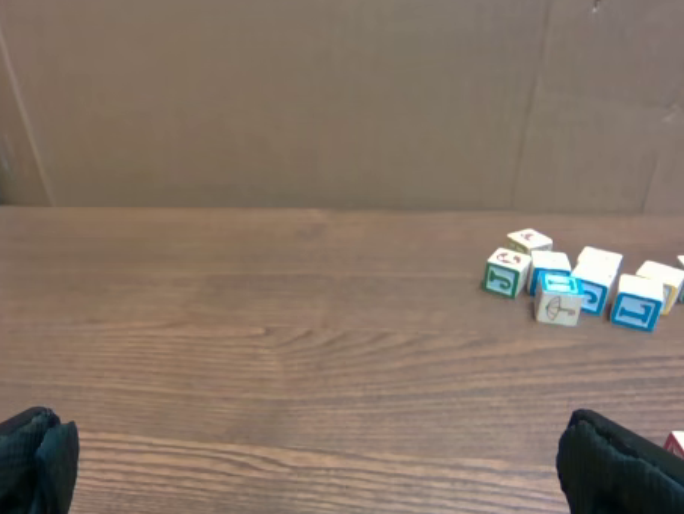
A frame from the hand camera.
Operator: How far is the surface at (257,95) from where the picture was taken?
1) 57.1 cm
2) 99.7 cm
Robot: 1) 57.1 cm
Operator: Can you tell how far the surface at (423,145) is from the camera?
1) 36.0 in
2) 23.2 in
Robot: 2) 23.2 in
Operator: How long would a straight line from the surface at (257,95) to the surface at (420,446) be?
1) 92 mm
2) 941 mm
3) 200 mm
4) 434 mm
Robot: 4) 434 mm
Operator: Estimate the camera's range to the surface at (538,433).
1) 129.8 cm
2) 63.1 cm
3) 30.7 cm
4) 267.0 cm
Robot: 3) 30.7 cm
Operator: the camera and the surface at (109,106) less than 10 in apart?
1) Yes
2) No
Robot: 2) No
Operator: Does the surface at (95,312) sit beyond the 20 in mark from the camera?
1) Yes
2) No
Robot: 2) No
